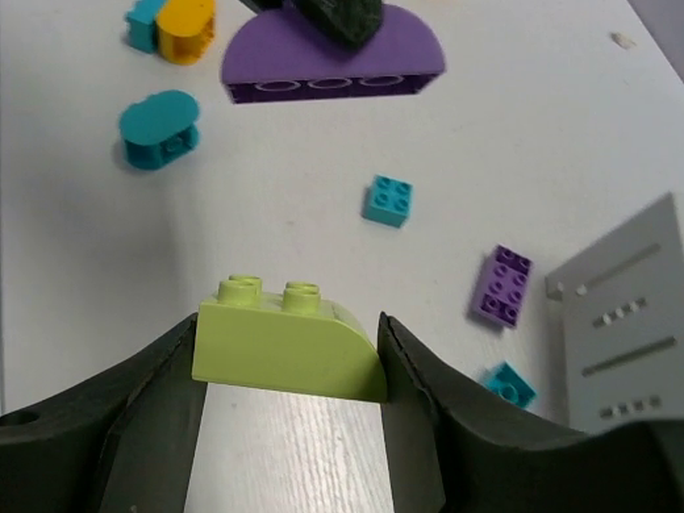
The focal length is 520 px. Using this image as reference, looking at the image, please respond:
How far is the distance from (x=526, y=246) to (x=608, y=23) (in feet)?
1.176

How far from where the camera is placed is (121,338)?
0.330 m

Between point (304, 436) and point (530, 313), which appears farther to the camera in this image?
point (530, 313)

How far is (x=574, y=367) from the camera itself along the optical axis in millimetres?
371

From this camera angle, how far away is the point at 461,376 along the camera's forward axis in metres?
0.101

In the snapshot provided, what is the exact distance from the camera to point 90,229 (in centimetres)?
35.9

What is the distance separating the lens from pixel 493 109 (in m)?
0.513

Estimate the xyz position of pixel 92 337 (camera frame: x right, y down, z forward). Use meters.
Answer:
(-0.163, 0.053, 0.326)

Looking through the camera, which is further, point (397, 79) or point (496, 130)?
point (496, 130)

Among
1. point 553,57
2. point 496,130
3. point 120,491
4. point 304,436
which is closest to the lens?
point 120,491

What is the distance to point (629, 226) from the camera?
0.354 meters

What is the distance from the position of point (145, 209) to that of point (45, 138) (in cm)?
9.8

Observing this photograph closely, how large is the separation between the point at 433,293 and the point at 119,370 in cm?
32.4

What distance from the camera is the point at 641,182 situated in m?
0.515

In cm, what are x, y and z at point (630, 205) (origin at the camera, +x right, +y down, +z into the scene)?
(27.2, -4.7, 49.7)

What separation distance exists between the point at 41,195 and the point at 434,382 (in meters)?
0.361

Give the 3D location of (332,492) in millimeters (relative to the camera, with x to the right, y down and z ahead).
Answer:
(-6, 149, 319)

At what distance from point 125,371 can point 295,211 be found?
1.032ft

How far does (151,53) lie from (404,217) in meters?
0.262

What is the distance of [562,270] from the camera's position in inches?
16.41

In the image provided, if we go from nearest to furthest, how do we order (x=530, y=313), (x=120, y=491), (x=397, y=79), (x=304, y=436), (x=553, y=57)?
(x=120, y=491) → (x=397, y=79) → (x=304, y=436) → (x=530, y=313) → (x=553, y=57)

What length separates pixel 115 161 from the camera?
0.388 metres

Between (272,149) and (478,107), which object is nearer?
(272,149)
